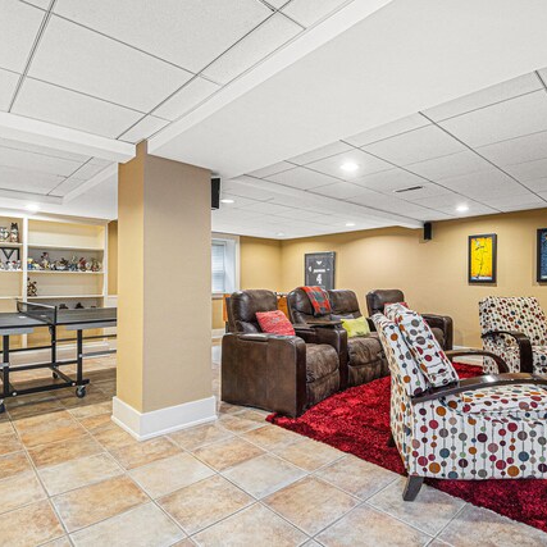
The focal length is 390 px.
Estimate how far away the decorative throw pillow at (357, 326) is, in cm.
480.5
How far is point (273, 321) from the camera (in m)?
3.865
